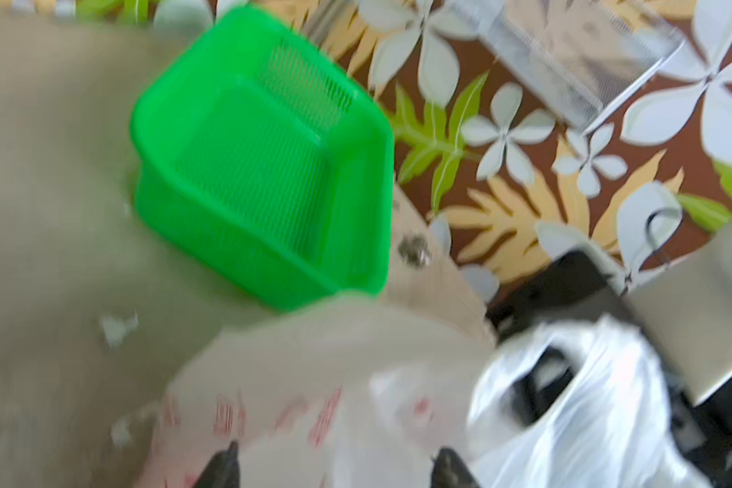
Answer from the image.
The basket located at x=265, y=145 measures 26.4 centimeters across.
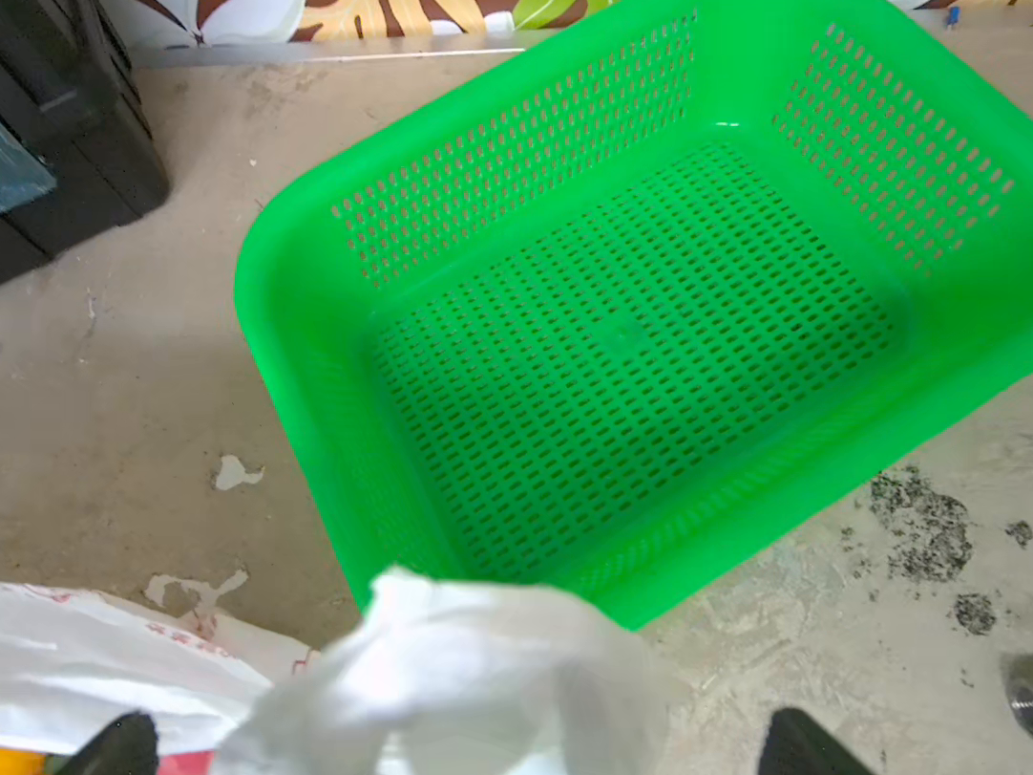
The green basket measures 26.6 centimeters across.
